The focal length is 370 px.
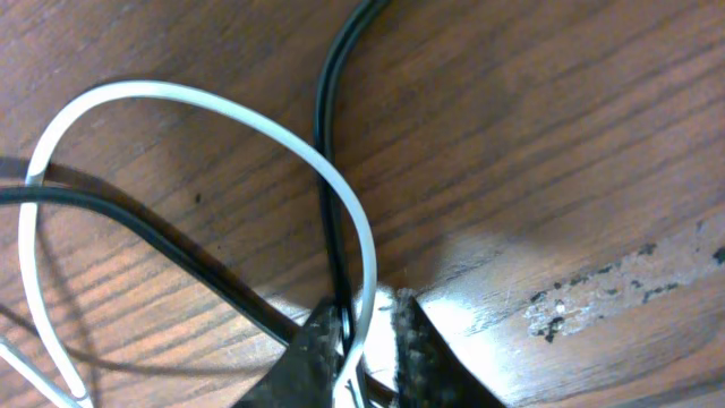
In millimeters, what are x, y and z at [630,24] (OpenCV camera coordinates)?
(55, -36, 74)

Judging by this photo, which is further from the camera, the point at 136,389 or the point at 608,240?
the point at 136,389

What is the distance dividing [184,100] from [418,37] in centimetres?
5.4

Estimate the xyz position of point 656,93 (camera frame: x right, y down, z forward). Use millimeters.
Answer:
(63, -23, 78)

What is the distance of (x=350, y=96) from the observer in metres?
0.081

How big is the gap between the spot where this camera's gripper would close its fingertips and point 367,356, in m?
0.012

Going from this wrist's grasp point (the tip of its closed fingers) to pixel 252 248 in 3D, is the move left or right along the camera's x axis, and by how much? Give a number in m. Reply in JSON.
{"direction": "left", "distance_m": 0.027}

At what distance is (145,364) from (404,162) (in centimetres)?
9.6

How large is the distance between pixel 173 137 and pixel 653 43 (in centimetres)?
10.6

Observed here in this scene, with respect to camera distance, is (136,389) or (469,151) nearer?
(469,151)

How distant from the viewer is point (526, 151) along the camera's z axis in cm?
8.3

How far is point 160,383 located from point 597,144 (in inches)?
5.33

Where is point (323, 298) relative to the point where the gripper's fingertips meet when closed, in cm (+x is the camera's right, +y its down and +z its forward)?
(-0.9, -0.9, 0.3)

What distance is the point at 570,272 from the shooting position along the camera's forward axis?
0.092 m

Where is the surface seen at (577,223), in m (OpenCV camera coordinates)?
(0.052, 0.005, 0.088)

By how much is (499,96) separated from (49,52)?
100mm

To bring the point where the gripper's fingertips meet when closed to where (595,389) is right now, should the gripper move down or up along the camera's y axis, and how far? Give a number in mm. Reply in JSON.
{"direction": "down", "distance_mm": 18}

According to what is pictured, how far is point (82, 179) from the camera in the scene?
9.0 cm

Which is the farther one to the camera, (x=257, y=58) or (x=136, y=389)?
(x=136, y=389)

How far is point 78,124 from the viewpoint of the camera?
3.38 inches

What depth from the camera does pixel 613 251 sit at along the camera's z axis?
0.294 feet

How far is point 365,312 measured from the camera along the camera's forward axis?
96mm

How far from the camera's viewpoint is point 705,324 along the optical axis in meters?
0.095

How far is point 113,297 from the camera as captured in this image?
10.1 cm

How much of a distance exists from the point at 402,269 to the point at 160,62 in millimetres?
74
